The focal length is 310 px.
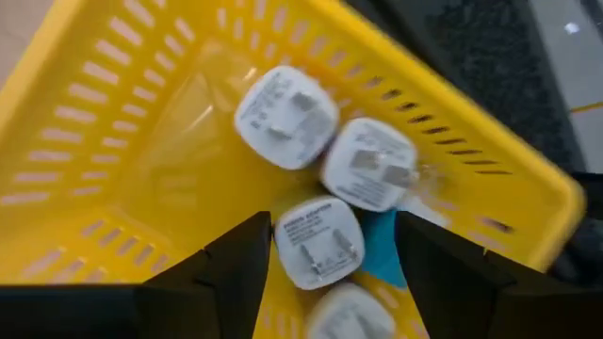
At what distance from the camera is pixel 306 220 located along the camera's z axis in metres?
0.102

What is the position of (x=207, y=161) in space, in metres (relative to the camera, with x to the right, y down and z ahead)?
(-0.041, -0.004, 0.133)

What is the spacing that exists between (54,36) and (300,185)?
97 millimetres

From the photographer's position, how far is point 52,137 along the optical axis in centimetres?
9.1

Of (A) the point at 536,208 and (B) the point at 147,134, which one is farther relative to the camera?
(B) the point at 147,134

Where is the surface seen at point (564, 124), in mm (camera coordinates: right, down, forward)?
(389, -69, 452)

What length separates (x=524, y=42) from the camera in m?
0.430

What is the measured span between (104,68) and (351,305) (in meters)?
0.116

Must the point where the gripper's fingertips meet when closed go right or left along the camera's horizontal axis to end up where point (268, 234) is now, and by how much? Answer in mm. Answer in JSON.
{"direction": "left", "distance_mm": 21}

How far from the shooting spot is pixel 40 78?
0.079 m

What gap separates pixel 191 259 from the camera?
6.9 centimetres

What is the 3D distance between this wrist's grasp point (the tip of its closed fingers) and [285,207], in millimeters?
36

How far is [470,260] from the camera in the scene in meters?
0.069

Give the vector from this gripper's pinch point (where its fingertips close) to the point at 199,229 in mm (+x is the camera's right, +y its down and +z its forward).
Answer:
(-57, 7, 26)

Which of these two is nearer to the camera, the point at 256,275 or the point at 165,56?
the point at 256,275

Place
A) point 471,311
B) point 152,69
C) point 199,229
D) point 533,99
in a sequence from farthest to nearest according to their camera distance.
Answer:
point 533,99
point 199,229
point 152,69
point 471,311

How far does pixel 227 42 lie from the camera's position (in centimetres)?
12.9

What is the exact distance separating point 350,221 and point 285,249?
0.024 m

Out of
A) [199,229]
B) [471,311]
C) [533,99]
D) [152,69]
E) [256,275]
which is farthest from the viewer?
[533,99]

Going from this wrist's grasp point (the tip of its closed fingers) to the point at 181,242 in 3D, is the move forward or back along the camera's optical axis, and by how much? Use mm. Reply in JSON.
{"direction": "forward", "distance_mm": 26}

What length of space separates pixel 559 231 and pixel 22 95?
0.162 metres

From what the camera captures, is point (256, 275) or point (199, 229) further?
point (199, 229)

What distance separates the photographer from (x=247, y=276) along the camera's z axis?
0.077 meters

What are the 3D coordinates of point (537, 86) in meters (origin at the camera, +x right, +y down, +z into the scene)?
(0.339, -0.123, 0.439)

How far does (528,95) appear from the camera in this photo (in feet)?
1.433

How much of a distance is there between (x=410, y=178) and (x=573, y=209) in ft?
0.174

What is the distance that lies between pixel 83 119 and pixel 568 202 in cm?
16.0
